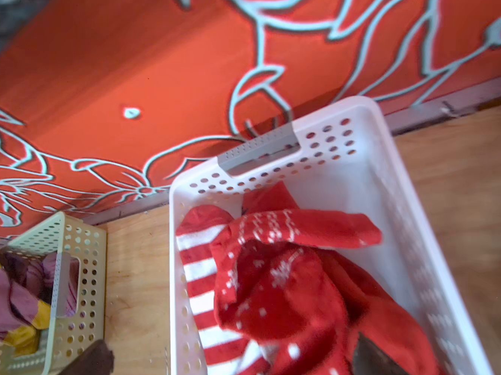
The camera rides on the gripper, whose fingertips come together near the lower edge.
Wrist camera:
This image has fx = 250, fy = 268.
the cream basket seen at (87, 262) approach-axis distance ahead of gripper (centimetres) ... 25.3
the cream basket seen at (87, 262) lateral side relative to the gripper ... left
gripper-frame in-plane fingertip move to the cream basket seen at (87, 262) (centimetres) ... 23.0 to the left, 15.7 down
